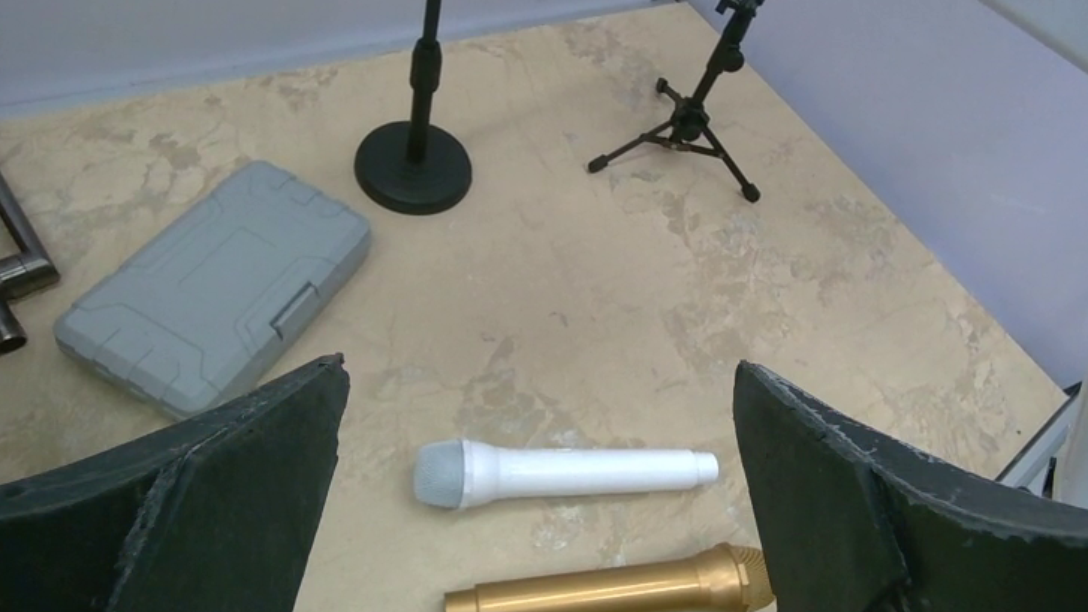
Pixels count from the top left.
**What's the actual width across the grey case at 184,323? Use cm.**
12.2 cm or so.

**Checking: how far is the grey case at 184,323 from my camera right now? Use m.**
Looks like 0.430 m.

